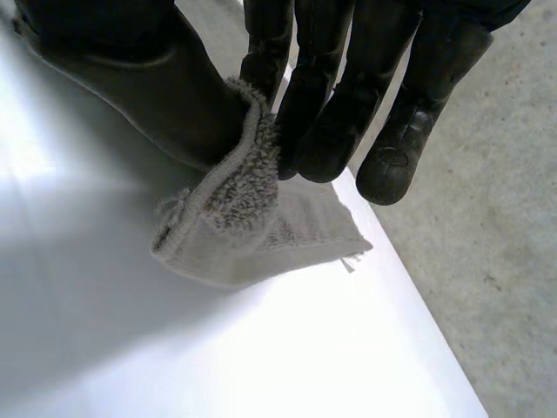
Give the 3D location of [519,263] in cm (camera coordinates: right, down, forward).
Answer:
(36.5, 8.6, 50.9)

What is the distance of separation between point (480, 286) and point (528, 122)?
0.842 feet

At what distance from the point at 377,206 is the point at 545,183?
243 millimetres

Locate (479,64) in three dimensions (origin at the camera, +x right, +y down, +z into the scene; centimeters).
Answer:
(31.4, -21.7, 52.2)

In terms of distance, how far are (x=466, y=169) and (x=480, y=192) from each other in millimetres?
42

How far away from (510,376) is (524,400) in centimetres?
3.6

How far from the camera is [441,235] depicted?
1.839 ft

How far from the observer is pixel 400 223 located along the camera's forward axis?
0.592 meters

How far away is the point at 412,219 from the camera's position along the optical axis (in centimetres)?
58.2

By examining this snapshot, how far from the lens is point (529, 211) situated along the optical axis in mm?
499

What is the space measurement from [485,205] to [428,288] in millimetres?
163

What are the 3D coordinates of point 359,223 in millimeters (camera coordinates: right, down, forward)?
(129, 26, 526)

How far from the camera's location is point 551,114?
48.2cm

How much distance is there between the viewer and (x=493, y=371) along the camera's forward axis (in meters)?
0.532

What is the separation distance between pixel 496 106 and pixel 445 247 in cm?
23.0

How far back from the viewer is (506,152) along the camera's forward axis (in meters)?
0.510

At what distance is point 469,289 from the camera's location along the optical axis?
54.4 cm

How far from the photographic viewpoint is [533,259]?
0.500 meters
